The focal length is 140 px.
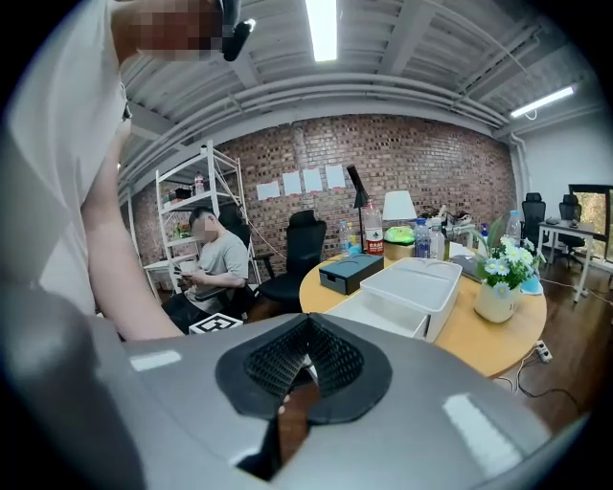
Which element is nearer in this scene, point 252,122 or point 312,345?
point 312,345

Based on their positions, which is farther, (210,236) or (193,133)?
(193,133)

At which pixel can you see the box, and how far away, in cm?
[419, 281], 30.1 cm

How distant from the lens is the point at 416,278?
1.045 ft

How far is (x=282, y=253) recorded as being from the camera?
191.3 cm

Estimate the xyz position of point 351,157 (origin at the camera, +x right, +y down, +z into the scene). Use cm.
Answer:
(54.7, -107.6, 163.5)

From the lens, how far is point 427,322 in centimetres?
20.6

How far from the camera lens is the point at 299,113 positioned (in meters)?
1.55

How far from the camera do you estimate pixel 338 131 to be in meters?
1.58

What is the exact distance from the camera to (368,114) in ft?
4.90

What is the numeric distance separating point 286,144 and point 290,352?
81.81 inches

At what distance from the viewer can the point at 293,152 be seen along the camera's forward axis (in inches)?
65.66

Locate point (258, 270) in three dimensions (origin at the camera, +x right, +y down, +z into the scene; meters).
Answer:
(-0.695, 0.386, 1.908)

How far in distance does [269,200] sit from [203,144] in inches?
59.10

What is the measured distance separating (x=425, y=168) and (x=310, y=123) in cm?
168.4

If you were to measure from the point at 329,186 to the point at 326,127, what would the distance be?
0.80 meters

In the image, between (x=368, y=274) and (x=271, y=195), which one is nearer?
(x=368, y=274)

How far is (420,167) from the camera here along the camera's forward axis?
1.56 metres
